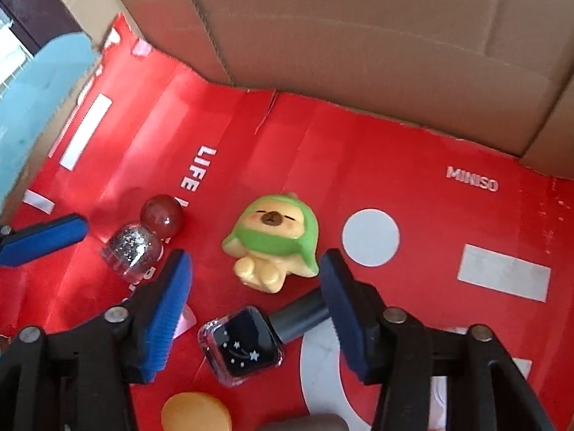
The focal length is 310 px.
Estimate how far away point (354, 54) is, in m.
0.151
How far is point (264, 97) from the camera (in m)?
0.210
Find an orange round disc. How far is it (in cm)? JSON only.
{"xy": [195, 423], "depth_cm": 11.4}
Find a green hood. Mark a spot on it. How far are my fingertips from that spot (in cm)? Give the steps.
Where the fingertips would meet: pixel (256, 262), depth ≈ 12.9 cm
Green hood: pixel (274, 251), depth ≈ 13.1 cm
Ahead = object depth − fingertip depth = 13.1 − 12.9 = 0.2 cm
Right of the fingertips ≈ 0.7 cm
Down from the fingertips ≈ -0.5 cm
Straight-line distance = √(ahead² + right² + down²) = √(0.2² + 0.7² + (-0.5)²) = 0.9 cm
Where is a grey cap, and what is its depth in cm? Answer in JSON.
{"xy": [301, 316], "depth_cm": 12.9}
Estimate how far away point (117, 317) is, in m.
0.074
